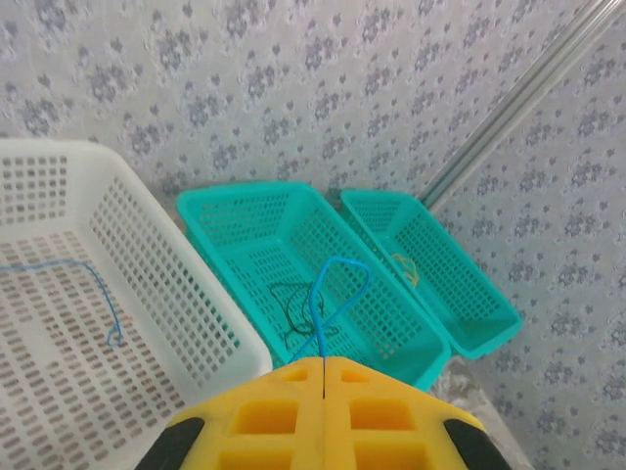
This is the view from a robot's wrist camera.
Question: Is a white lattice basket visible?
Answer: yep

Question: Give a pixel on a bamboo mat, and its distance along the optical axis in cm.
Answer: no bamboo mat in view

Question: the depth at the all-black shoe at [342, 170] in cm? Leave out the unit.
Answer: not in the image

